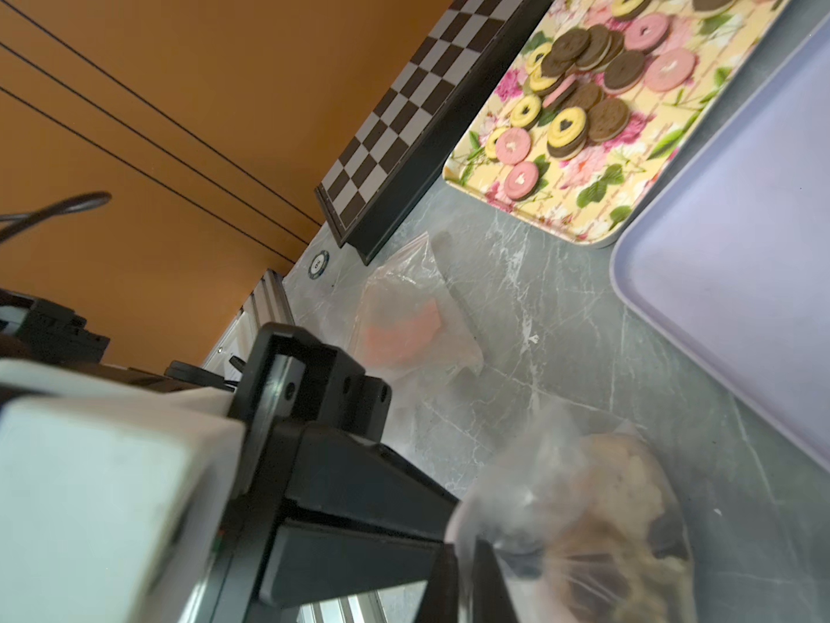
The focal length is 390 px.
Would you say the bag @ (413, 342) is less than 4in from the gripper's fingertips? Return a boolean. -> False
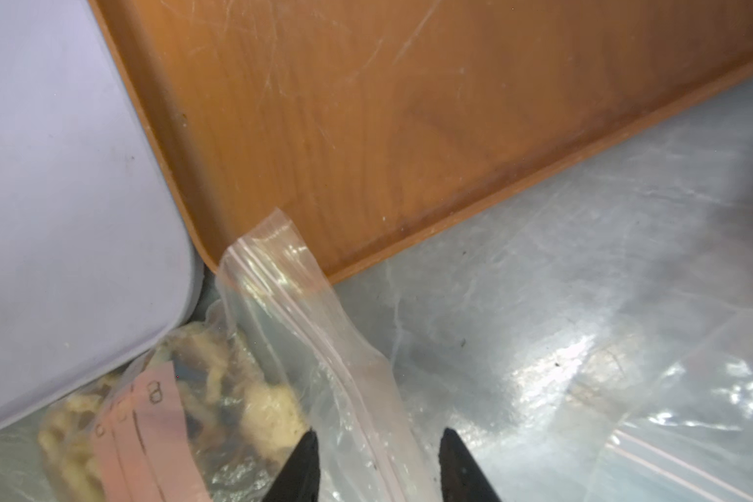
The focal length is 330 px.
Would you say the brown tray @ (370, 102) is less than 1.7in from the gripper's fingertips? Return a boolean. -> False
